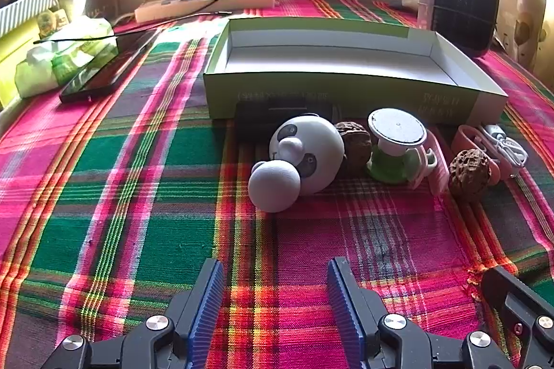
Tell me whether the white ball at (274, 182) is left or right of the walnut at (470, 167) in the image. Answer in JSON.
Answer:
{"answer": "left"}
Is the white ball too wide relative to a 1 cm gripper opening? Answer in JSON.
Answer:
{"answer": true}
